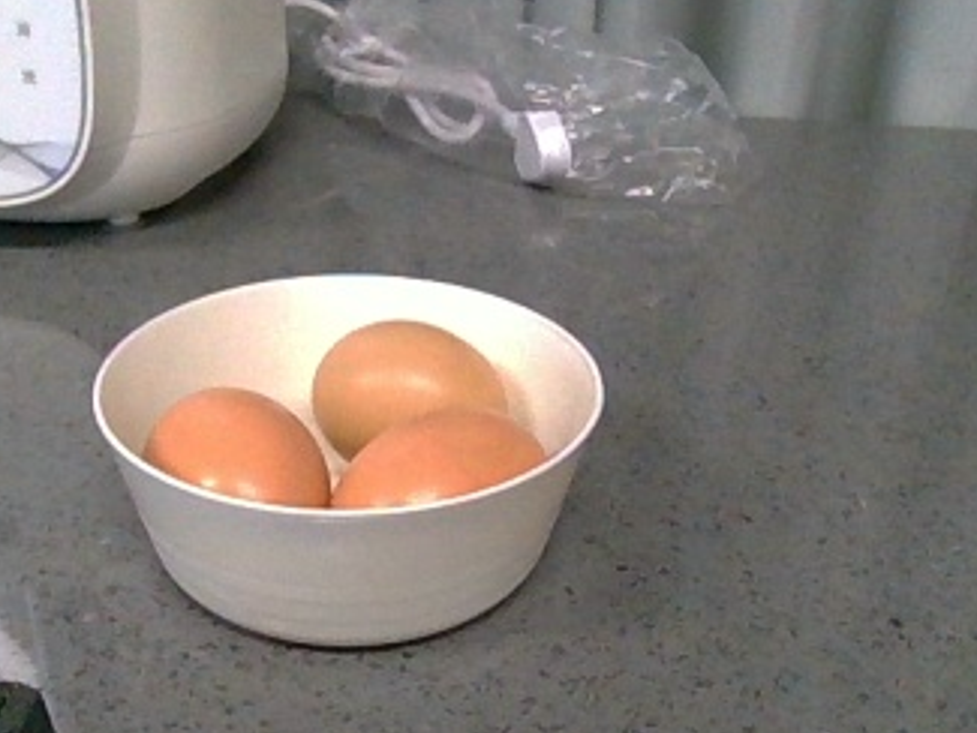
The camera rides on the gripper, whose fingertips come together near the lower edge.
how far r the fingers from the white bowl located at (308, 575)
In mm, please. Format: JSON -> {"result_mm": 154}
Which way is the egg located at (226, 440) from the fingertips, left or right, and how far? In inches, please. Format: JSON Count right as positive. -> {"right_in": -2}
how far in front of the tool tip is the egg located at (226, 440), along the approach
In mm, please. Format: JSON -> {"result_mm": 160}
